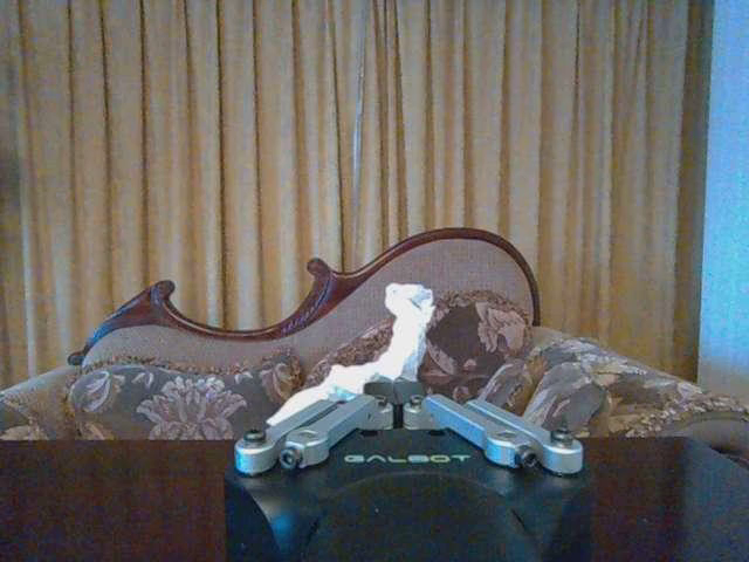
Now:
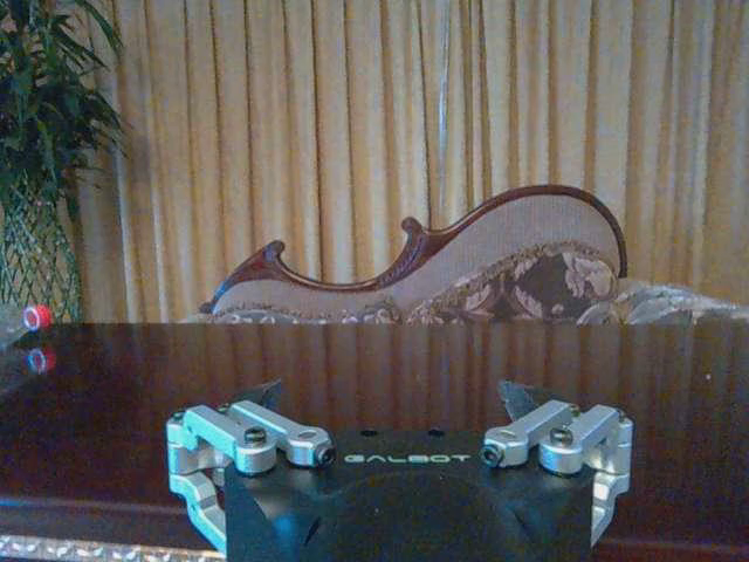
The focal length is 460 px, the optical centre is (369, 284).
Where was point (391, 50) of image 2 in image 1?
[304, 78]
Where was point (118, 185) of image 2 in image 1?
out of view
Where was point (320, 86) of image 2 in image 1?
[225, 110]
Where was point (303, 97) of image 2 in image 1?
[206, 121]
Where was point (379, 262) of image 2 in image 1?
[287, 307]
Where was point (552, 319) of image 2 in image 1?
[464, 375]
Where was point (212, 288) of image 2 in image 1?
[90, 332]
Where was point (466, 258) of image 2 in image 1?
[376, 304]
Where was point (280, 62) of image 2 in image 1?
[181, 81]
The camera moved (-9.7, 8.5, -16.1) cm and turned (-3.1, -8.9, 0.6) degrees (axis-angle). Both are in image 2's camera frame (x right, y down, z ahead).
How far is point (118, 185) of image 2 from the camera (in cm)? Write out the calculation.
Match in image 1: out of view, so can't triangulate
Depth by eye ≈ 251.8 cm
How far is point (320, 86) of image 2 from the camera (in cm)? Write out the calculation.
Match in image 1: (225, 110)
Lens distortion: small
Corrected for the turn = (225, 110) rotated by (3.1, 8.9, -0.6) degrees = (296, 89)
Disparity in x = 296 - 320 = -24 px
Pixels from centre = 296 - 369 = -73 px
Depth = (focal length × move right - pixels from centre × move ahead) / disparity = (460 × (-9.7) - (-73) × (-16.1)) / (-24) = (-4462 - 1175.3) / (-24) = -5637.3 / (-24) = 234.9 cm
